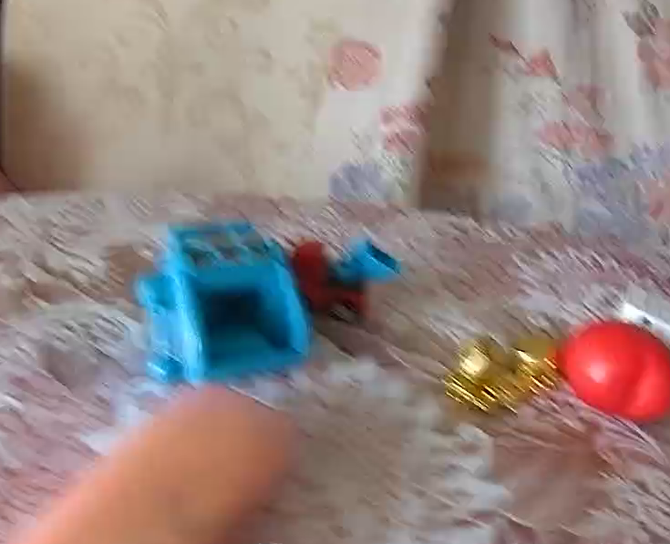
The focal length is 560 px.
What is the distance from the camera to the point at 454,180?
2.290ft

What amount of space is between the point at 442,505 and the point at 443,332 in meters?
0.13

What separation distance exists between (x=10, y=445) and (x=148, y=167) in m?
0.59

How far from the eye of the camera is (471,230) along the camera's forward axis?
1.497ft

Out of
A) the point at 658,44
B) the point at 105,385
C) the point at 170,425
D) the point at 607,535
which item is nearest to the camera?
the point at 170,425

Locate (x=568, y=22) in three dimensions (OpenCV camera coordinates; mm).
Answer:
(262, -318, 592)

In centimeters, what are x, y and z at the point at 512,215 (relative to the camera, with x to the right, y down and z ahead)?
(23.1, -8.2, 72.1)

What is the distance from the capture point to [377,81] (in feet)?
1.93

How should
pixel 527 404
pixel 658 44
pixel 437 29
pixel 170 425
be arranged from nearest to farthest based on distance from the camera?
pixel 170 425, pixel 527 404, pixel 437 29, pixel 658 44

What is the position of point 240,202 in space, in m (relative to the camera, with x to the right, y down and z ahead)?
(-0.073, -0.055, 0.430)

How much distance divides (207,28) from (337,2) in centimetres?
16.1

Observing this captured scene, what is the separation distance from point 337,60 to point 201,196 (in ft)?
0.91

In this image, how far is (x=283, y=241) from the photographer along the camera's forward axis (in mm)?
383

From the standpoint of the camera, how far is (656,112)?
649 mm

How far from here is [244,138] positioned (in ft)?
2.41

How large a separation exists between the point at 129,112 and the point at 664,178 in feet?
2.39

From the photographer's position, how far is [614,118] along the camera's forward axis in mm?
654

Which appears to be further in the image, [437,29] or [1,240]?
[437,29]

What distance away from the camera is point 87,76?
668mm

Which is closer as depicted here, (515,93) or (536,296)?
(536,296)

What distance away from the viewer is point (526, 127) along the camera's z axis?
0.66 m

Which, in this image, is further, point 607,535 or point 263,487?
point 607,535

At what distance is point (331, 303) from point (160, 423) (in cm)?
14.3
